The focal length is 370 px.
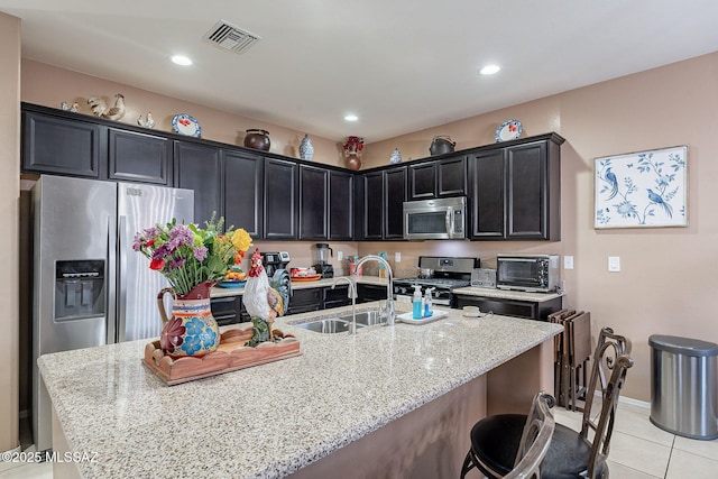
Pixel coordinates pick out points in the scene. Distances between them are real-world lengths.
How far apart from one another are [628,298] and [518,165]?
1.47 meters

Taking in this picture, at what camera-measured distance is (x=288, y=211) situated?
419cm

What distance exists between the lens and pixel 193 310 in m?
1.26

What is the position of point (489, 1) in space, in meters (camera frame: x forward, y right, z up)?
(2.20, 0.77, 1.41)

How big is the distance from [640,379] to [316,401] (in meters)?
3.26

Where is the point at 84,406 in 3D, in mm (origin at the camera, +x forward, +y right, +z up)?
(996, -735, -448)

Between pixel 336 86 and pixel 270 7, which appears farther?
pixel 336 86

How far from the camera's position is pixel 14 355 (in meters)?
2.37

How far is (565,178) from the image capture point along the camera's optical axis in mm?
3482

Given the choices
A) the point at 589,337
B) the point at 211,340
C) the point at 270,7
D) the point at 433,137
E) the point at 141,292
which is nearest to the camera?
the point at 211,340

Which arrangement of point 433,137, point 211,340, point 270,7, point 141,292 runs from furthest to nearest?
point 433,137 → point 141,292 → point 270,7 → point 211,340

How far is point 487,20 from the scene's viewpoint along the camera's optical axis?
7.81 feet

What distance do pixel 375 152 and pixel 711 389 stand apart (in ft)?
13.6

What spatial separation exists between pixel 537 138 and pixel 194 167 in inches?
124

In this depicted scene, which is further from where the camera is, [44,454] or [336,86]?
[336,86]

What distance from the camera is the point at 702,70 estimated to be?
2838 millimetres

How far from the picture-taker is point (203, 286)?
49.5 inches

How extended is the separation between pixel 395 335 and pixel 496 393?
0.73m

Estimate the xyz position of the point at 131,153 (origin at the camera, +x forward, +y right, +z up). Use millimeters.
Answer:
(3057, -1870, 711)

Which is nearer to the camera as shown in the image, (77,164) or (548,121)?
(77,164)

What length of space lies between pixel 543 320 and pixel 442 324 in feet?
5.06

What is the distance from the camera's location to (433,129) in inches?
178

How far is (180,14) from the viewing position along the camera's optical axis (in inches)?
91.0
